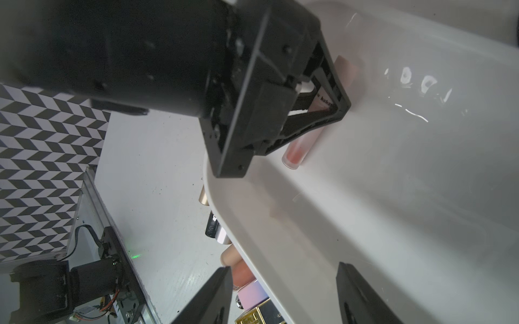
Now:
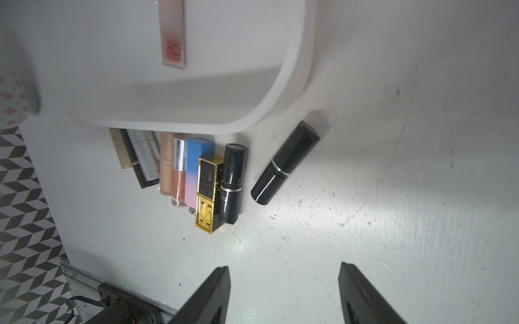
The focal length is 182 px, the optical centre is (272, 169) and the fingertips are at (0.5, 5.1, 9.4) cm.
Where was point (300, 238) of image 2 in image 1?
out of view
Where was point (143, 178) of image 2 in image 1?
[212, 229]
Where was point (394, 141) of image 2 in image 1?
out of view
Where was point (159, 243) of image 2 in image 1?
[184, 265]
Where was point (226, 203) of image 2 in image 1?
out of view
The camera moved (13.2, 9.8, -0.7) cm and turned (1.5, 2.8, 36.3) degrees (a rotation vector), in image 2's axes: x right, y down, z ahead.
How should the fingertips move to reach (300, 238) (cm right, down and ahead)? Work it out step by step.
Same point in image 1: out of view, so can't triangulate
Depth by eye ≈ 17.5 cm
Right of the camera ≈ 2.7 cm
Down from the camera ≈ 6.2 cm
Offset = (right, down, depth) − fingertips = (2.7, 6.2, 17.5) − (0.5, 5.1, 9.4) = (2.2, 1.1, 8.1) cm
Would the fingertips close on that exact spot? no
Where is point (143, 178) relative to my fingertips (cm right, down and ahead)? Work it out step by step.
Same point in image 1: (212, 229)
Lens distortion: small
With the camera's turn undone = (212, 229) rotated by (-1.5, -2.8, -36.3) degrees = (252, 262)
Disparity in x = 252 − 143 = 109 px
Pixels from centre = 252 − 272 = -20 px
Depth = (focal length × move right − pixels from centre × move ahead) ÷ disparity = (182 × 13.2 − (-20) × (-0.7)) ÷ 109 = (2402.4 − 14) ÷ 109 = 2388.4 ÷ 109 = 21.9 cm
Right of the camera ≈ -15.7 cm
Down from the camera ≈ 1.1 cm
Offset = (right, down, depth) − fingertips = (-15.7, 1.1, 21.9) − (0.5, 5.1, 9.4) = (-16.2, -4.0, 12.5) cm
Would the fingertips close on that exact spot? no
